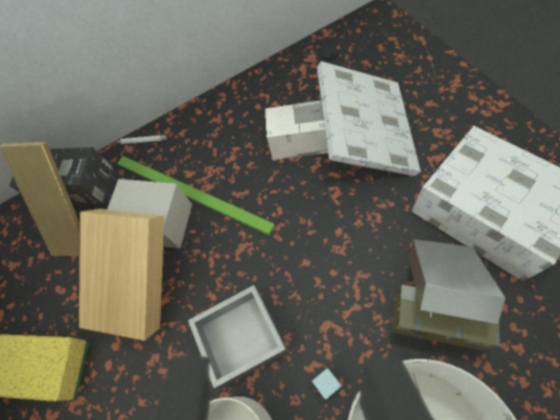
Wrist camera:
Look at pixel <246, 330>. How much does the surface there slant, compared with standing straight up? 90°
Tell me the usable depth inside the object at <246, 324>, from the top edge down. 0.030 m
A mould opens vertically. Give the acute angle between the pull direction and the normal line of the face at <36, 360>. 0°
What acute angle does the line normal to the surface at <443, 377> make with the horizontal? 8°
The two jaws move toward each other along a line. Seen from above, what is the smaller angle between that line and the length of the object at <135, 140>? 2°
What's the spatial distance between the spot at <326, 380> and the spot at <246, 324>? 0.111 m
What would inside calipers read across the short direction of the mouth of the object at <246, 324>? 0.068 m
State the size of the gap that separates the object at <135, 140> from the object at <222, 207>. 0.029 m
